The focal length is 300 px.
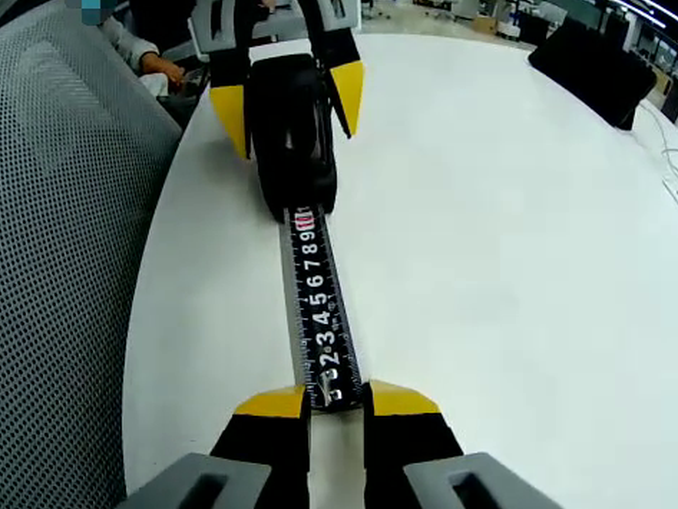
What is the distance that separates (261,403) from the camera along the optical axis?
0.288 feet

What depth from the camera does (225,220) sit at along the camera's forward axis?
18.8 centimetres

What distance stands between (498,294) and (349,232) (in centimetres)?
9.4

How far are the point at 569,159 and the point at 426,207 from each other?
19.1 centimetres

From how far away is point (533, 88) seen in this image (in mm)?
333

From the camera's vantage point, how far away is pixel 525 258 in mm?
167

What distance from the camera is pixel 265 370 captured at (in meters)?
0.13

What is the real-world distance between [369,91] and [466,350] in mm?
272

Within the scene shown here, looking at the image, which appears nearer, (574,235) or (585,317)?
(585,317)

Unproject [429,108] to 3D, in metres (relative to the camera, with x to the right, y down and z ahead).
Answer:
(0.092, -0.145, 0.270)

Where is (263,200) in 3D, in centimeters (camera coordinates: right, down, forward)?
(-5.1, -3.6, 19.7)

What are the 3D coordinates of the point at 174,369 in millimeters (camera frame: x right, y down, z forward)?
(-83, 60, 131)

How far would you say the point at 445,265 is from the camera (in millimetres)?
166

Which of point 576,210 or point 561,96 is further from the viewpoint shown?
point 561,96

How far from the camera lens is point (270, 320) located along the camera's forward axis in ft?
0.49

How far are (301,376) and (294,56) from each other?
175 millimetres

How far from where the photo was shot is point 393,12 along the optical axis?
3.42 metres

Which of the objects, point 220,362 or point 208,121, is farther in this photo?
point 208,121

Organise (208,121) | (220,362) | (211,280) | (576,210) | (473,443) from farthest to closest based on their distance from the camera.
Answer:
(208,121)
(576,210)
(211,280)
(220,362)
(473,443)

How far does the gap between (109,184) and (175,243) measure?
74 mm

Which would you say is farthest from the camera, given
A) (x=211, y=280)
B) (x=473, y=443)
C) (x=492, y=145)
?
(x=492, y=145)

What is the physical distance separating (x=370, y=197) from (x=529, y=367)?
0.468 ft

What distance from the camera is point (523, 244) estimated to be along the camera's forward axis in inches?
6.82
